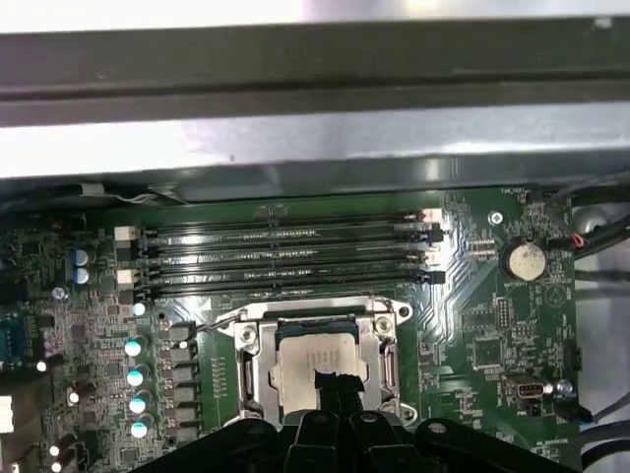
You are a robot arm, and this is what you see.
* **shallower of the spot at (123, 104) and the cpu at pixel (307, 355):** the spot at (123, 104)
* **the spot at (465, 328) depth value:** 0.211 m
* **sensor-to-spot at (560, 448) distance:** 0.216 m
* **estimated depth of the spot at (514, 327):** 0.213 m
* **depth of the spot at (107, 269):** 0.201 m
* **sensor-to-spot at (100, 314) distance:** 0.202 m
